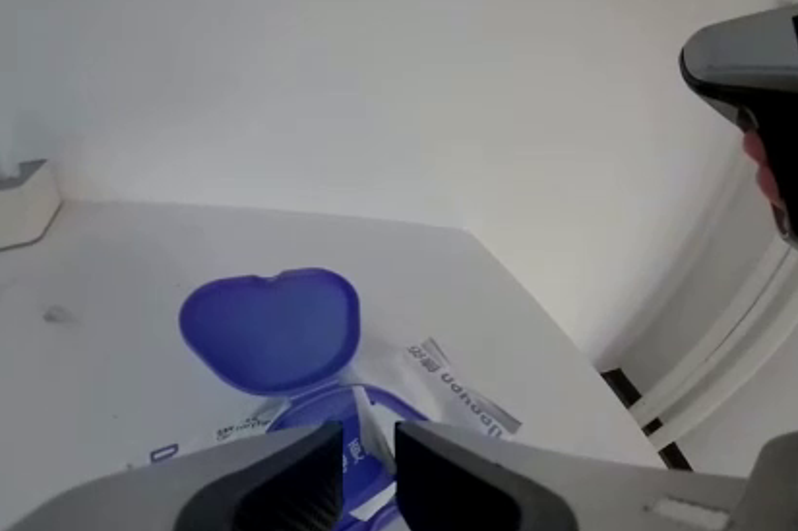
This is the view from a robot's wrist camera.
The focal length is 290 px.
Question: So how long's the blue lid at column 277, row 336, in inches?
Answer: That's around 3.9 in.

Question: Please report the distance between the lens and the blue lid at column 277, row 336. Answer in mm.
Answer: It's roughly 157 mm from the lens.

